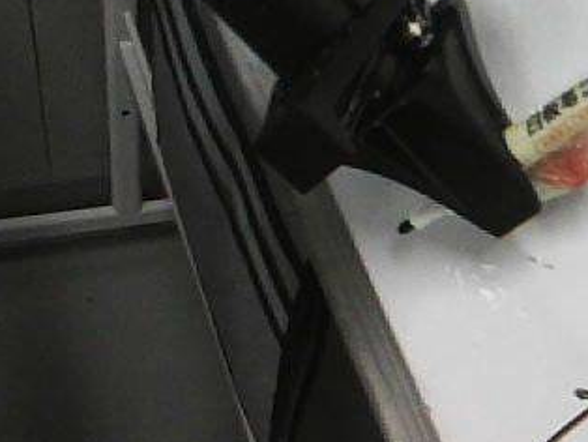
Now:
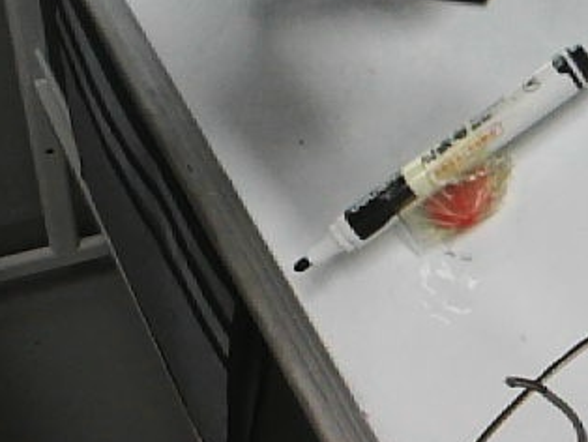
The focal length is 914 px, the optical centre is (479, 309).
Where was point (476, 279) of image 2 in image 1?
[555, 287]
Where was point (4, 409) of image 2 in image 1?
[52, 359]
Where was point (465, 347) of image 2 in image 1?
[536, 353]
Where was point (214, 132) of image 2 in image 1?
hidden
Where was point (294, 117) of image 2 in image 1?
hidden
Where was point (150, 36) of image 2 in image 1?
hidden
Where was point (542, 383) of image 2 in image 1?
out of view
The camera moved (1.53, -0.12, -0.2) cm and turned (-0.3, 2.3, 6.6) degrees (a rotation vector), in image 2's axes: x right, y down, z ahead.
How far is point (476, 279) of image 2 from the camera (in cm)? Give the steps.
In image 1: (555, 287)
Lens distortion: small
With the camera's turn undone = (555, 287) rotated by (0.3, -2.3, -6.6) degrees = (515, 276)
Shift in x = 515 − 476 = 39 px
Pixels from centre = 515 − 479 = 36 px
Depth = (focal length × move right − pixels from centre × move ahead) ÷ shift = (914 × 1.53 − 36 × (-0.2)) ÷ 39 = (1398.42 − (-7.2)) ÷ 39 = 1405.62 ÷ 39 = 36.0 cm
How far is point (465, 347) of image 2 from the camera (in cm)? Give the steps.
In image 1: (536, 353)
Lens distortion: small
With the camera's turn undone = (536, 353) rotated by (0.3, -2.3, -6.6) degrees = (504, 343)
Shift in x = 504 − 465 = 39 px
Pixels from centre = 504 − 479 = 25 px
Depth = (focal length × move right − pixels from centre × move ahead) ÷ shift = (914 × 1.53 − 25 × (-0.2)) ÷ 39 = (1398.42 − (-5)) ÷ 39 = 1403.42 ÷ 39 = 36.0 cm
